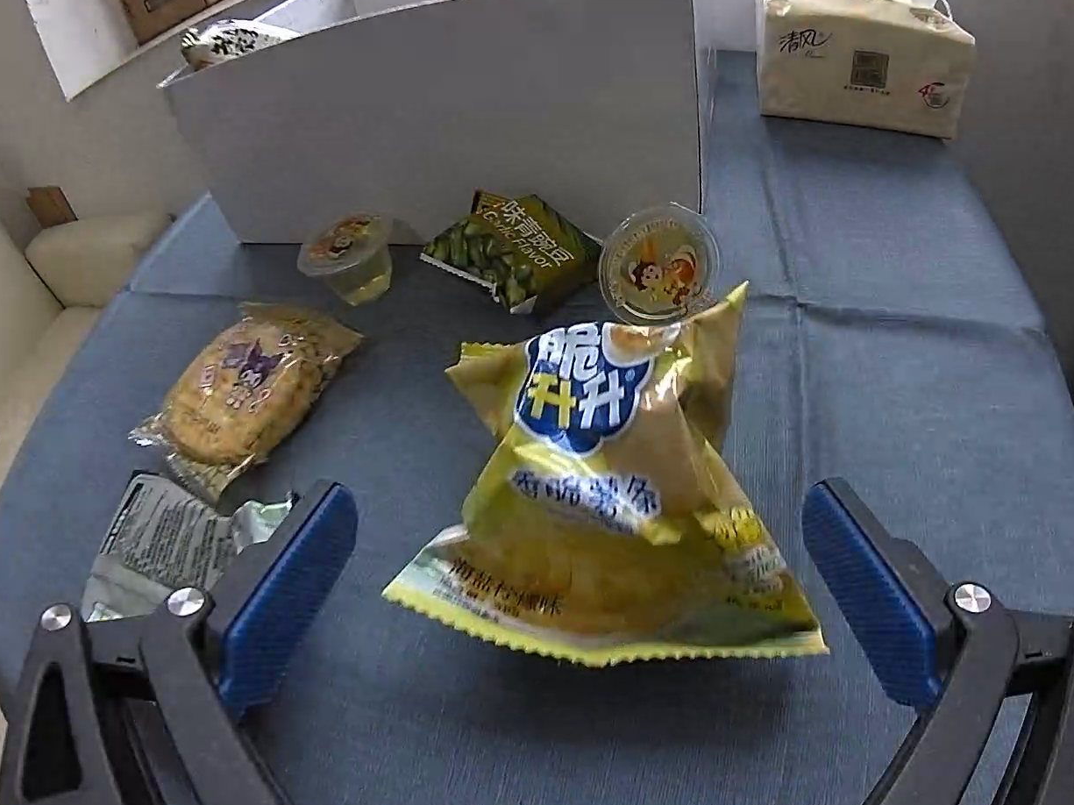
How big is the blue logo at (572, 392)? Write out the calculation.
Real size ≈ 2.8 cm
Edges: (547, 439), (603, 338)
Apparent size = sqrt((603 - 547)^2 + (439 - 338)^2) = 115 px
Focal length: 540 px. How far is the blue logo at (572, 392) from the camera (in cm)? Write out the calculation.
Depth = focal length * real size / apparent size = 540 * 2.8 / 115 = 13.1 cm
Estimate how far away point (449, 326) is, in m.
0.223
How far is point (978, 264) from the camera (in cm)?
20.3
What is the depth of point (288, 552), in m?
0.081
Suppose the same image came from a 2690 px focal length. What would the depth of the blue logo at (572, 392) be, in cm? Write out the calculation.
Depth = focal length * real size / apparent size = 2690 * 2.8 / 115 = 65.5 cm
